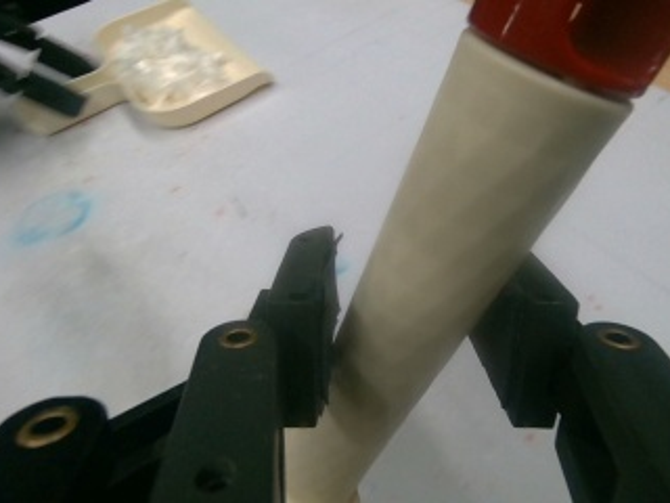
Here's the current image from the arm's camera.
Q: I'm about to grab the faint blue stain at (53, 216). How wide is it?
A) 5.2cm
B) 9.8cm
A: A
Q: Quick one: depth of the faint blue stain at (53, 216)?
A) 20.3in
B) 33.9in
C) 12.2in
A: C
